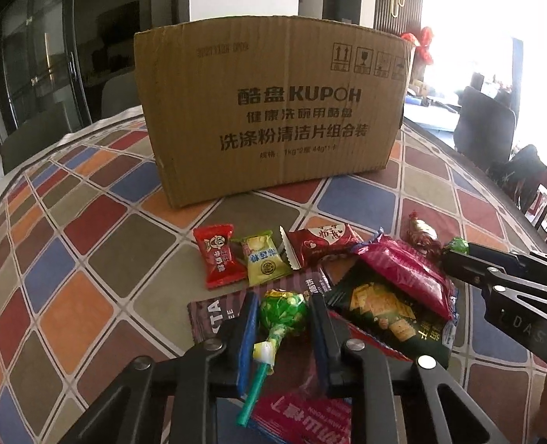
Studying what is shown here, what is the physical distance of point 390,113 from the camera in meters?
0.194

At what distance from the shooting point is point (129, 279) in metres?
0.151

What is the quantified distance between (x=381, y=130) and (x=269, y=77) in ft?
0.406

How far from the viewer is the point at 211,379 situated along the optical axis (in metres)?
0.061

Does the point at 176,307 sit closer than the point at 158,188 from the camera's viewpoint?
Yes

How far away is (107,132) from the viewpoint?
399 mm

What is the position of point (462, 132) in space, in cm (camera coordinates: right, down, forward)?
(108.5, -55.2, 99.6)

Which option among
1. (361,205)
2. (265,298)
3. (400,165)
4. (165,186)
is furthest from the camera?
(400,165)

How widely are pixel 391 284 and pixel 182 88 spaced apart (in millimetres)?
185

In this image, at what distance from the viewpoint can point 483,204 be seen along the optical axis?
0.220 metres

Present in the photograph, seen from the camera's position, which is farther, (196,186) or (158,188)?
(158,188)

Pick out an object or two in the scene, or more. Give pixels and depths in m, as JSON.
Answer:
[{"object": "brown cardboard box", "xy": [275, 107], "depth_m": 0.165}, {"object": "green lollipop", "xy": [282, 313], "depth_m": 0.110}, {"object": "dark cracker packet", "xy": [387, 317], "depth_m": 0.112}]

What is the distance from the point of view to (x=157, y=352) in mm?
114

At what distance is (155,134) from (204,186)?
0.062m

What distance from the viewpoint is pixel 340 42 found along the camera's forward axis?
0.449ft

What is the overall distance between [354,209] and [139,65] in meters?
0.203

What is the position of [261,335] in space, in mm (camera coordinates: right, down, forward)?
(-6, 57, 111)

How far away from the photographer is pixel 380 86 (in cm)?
17.1
